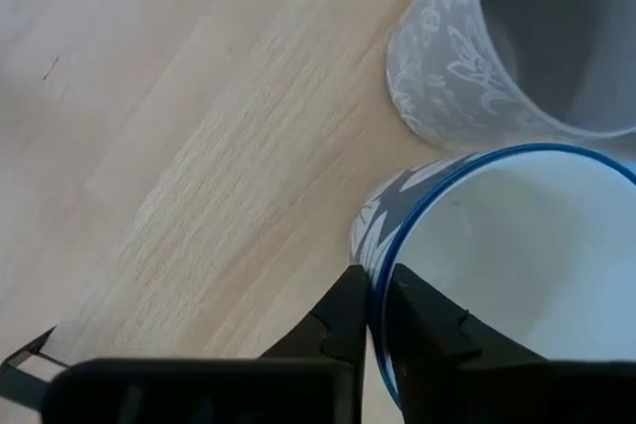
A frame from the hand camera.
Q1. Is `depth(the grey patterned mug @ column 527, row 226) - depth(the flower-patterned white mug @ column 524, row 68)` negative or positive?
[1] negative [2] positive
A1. 1

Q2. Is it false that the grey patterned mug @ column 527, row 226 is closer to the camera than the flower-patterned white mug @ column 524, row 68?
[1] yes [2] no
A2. 2

